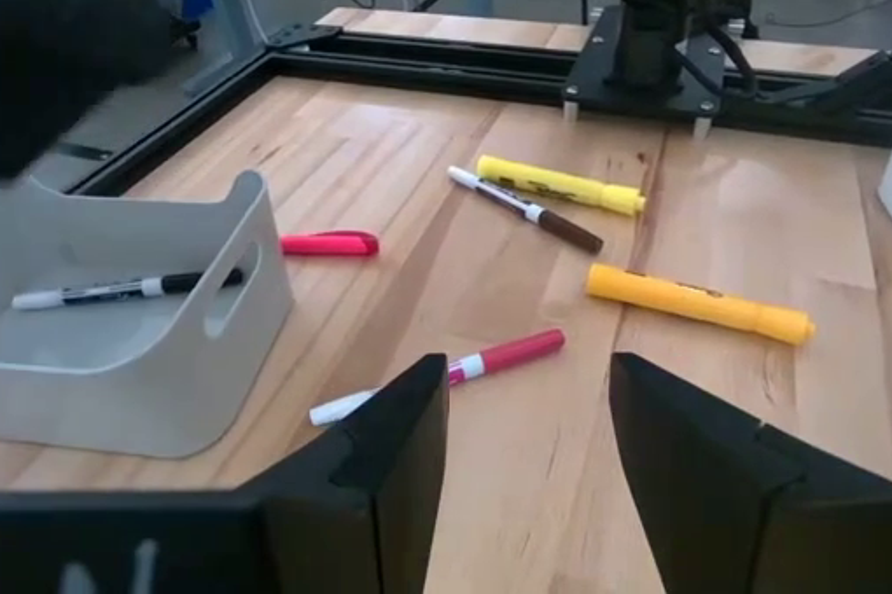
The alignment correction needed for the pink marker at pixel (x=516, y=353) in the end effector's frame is 0.8 cm to the right and 8.1 cm down.
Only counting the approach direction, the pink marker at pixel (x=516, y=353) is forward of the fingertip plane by 17.3 cm.
